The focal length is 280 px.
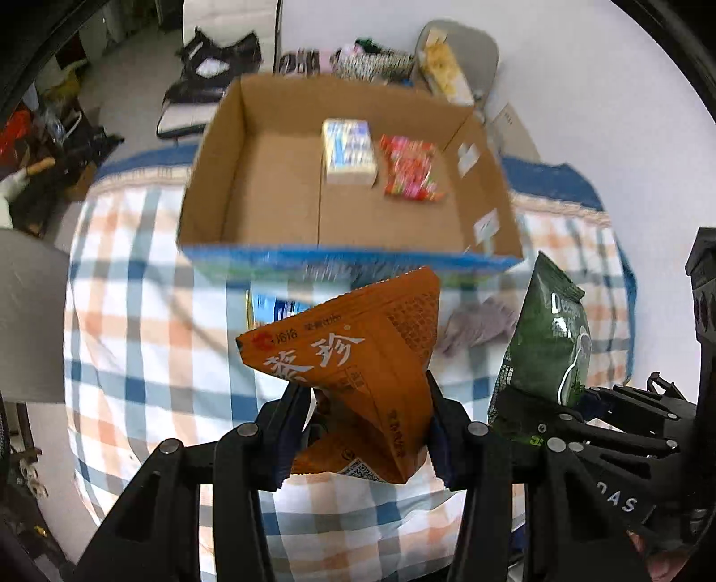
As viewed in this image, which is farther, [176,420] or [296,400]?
[176,420]

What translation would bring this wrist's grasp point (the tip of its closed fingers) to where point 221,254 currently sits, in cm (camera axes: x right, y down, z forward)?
(-11.5, -7.5, 7.7)

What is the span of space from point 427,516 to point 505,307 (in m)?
0.317

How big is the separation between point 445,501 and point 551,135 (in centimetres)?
105.5

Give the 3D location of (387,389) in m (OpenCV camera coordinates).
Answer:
(0.008, 0.027, 0.082)

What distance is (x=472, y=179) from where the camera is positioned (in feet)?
1.086

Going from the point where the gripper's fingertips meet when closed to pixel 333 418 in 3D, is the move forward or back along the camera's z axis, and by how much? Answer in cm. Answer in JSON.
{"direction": "back", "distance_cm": 3.8}

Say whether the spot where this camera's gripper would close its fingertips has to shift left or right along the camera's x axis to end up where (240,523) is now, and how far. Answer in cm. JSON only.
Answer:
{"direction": "left", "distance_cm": 2.5}

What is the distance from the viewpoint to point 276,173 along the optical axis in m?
0.339

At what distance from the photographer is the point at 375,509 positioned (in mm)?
270

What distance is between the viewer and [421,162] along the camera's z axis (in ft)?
1.244

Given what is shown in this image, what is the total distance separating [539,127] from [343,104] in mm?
830

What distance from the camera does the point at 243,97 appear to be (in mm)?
282

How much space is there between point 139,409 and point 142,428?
0.023 m

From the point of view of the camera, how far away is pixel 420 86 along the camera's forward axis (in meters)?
0.852

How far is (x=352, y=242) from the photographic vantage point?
1.115ft

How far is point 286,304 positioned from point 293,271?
5.1cm

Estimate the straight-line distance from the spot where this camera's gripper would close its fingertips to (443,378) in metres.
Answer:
0.232

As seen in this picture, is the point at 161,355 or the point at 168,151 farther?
the point at 168,151

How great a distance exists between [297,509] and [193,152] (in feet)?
1.692

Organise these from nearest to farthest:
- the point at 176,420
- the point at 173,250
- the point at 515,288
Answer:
the point at 176,420
the point at 173,250
the point at 515,288

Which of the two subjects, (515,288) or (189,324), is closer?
(189,324)

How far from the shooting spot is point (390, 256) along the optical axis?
23.2cm

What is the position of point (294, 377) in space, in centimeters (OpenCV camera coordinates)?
(-2.0, 2.3, 8.0)

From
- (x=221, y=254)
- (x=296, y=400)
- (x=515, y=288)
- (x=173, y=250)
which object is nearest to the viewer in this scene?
(x=296, y=400)

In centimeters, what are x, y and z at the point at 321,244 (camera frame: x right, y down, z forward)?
(-4.7, -7.1, 33.0)

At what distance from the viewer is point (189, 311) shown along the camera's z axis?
277 mm
